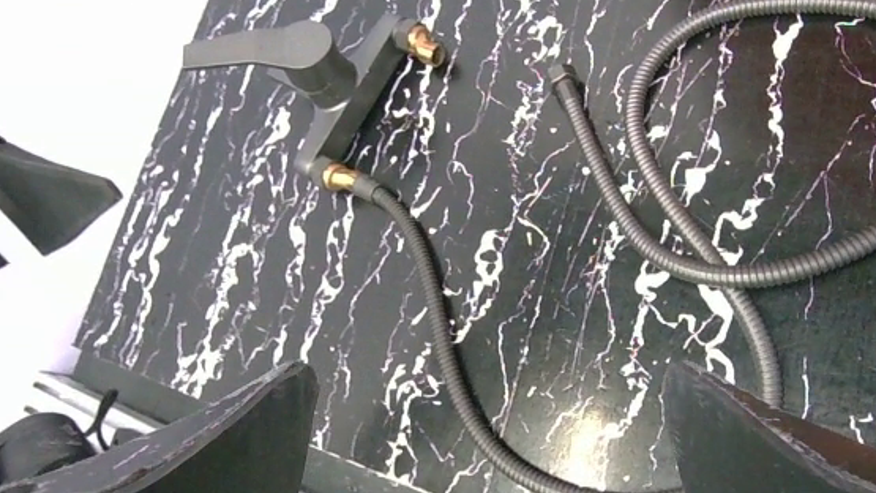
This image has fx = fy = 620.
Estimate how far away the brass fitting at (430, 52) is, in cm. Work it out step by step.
Physical size ≈ 4.1 cm
Edge pixels: (409, 31), (442, 64)
Size in the image = √((442 − 409)² + (64 − 31)²) = 47 px
Depth = focal length × physical size / size in the image = 620 × 4.1 / 47 = 54.1 cm
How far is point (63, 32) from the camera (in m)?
0.698
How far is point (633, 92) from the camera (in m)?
0.443
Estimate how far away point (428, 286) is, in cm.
48.3
